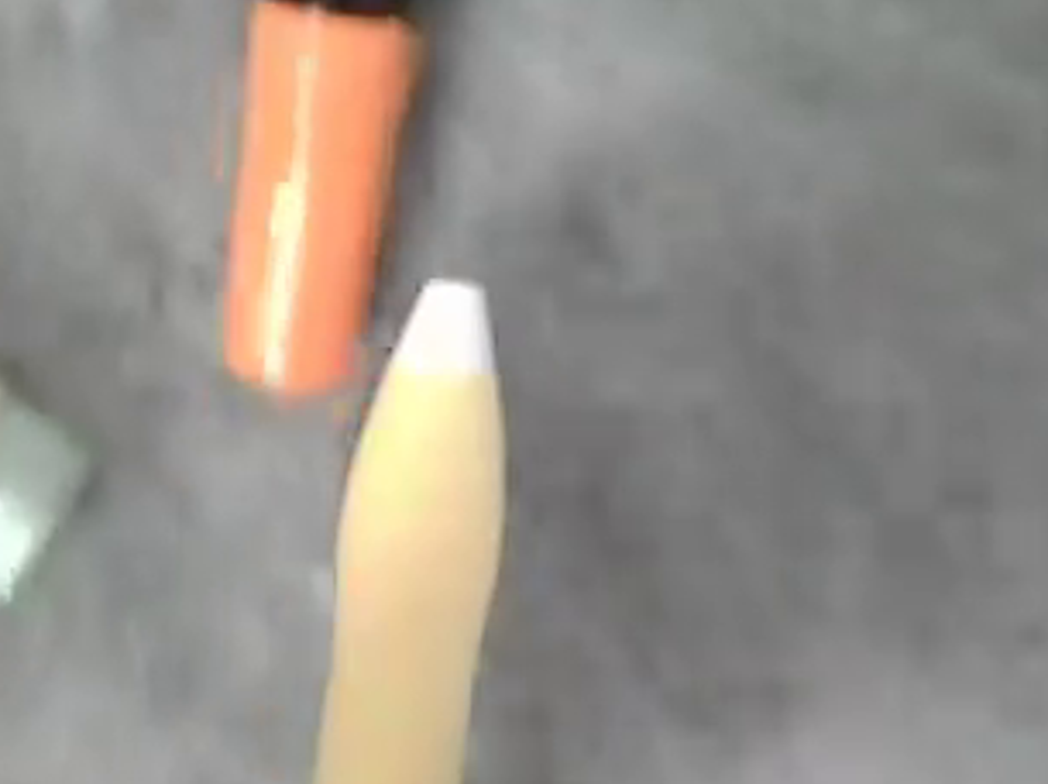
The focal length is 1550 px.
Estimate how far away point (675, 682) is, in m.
0.131
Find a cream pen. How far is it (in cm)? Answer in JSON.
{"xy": [396, 624], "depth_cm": 11.2}
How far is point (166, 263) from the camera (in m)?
0.114
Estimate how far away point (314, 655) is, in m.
0.131
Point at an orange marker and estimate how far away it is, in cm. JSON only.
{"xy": [317, 180], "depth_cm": 10.3}
